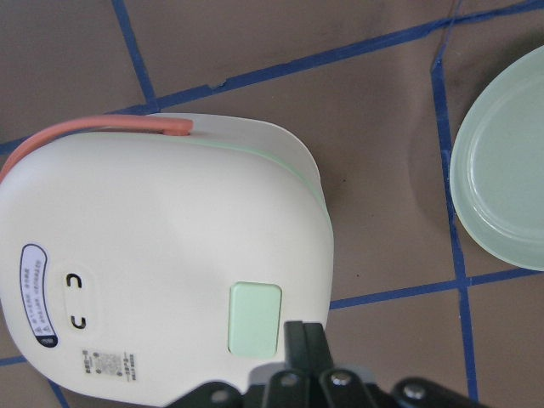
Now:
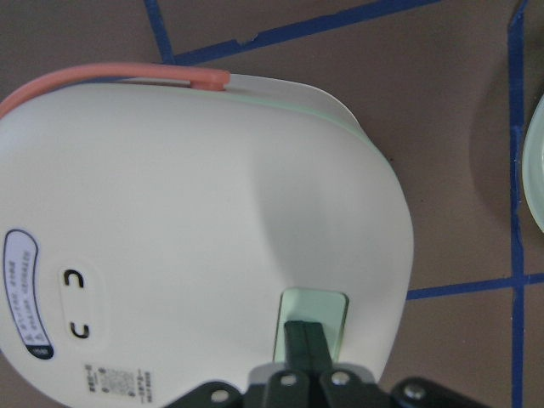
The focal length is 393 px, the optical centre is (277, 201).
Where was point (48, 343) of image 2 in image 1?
[54, 334]
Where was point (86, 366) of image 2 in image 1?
[83, 352]
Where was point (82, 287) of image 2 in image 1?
[80, 288]
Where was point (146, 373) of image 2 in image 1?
[131, 355]
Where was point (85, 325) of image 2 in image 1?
[82, 318]
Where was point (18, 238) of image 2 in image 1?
[32, 250]
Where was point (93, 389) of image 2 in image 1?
[88, 371]
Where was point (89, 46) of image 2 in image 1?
[84, 92]
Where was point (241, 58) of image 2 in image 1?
[213, 99]
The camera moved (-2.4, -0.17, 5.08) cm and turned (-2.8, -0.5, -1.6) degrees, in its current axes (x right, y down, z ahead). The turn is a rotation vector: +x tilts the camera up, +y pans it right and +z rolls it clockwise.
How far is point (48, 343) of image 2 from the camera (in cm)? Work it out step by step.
Same point in image 1: (54, 334)
Lens distortion: small
Corrected for the turn = (54, 334) rotated by (2.8, 0.5, 1.6) degrees = (58, 306)
Shift in y = 306 − 343 = -37 px
Pixels from centre = 306 − 201 = 105 px
Depth = (focal length × move down − pixels from centre × move ahead) / shift = (393 × (-0.17) − 105 × 5.08) / (-37) = (-66.81 − 533.4) / (-37) = -600.21 / (-37) = 16.2 cm
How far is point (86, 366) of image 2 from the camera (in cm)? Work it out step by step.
Same point in image 1: (83, 352)
Lens distortion: small
Corrected for the turn = (83, 352) rotated by (2.8, 0.5, 1.6) degrees = (87, 324)
Shift in y = 324 − 366 = -42 px
Pixels from centre = 324 − 201 = 123 px
Depth = (focal length × move down − pixels from centre × move ahead) / shift = (393 × (-0.17) − 123 × 5.08) / (-42) = (-66.81 − 624.84) / (-42) = -691.65 / (-42) = 16.5 cm
